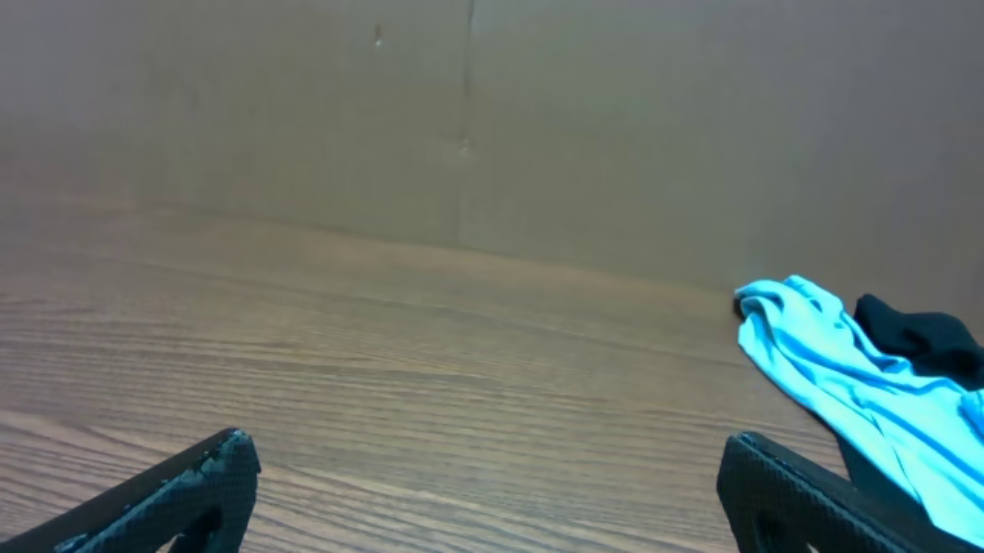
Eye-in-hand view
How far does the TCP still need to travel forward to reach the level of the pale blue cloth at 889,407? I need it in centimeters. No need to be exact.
24 centimeters
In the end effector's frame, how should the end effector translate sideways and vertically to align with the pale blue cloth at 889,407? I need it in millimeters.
314 millimeters to the right, 185 millimeters down
